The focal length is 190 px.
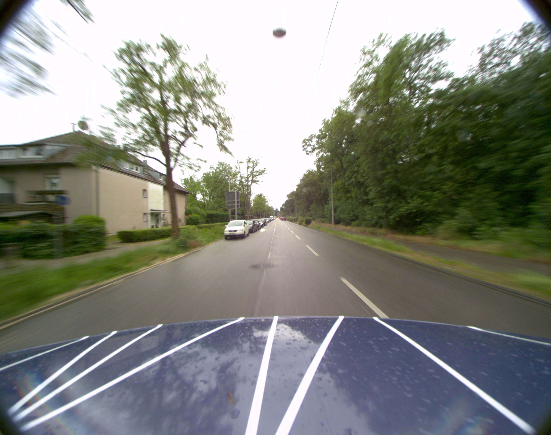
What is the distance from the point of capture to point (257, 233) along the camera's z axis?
817 inches

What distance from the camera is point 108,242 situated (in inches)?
403

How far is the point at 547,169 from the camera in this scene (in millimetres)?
9035

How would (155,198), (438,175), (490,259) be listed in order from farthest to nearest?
(155,198) > (438,175) > (490,259)

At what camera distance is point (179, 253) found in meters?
9.27

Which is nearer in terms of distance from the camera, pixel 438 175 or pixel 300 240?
pixel 300 240

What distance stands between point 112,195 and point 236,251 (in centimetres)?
1498

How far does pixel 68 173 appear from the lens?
15.5 metres

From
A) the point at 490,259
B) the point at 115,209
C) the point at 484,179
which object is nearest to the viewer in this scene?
the point at 490,259

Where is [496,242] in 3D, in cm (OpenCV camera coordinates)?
(1067, 112, 939)

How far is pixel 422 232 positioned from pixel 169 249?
1684 centimetres

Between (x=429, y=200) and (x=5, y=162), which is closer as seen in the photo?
(x=429, y=200)

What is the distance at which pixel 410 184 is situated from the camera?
1605cm

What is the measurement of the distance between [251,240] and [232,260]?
6.92 m

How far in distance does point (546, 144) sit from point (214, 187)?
4881cm

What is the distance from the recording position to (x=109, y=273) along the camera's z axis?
584 centimetres

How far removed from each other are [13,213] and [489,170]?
31.7 m

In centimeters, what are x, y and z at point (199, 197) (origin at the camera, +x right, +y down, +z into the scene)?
(-2255, -653, 5674)

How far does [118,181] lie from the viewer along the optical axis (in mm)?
17909

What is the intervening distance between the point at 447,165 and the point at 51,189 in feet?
101

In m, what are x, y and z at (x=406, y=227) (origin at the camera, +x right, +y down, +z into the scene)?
(12.21, 0.77, 18.25)

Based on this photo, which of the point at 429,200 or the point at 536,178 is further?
the point at 429,200

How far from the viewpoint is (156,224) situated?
24.3 meters
